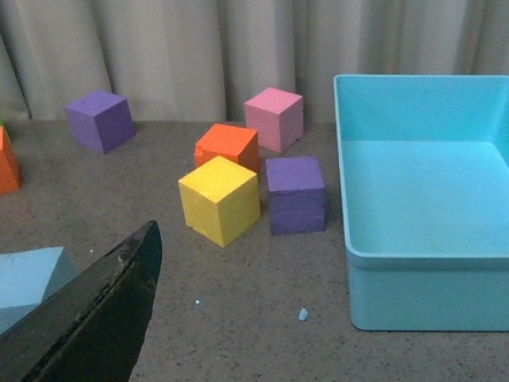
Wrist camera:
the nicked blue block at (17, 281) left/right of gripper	Left
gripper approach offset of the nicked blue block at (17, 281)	172 mm
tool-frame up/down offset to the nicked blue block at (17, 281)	210 mm down
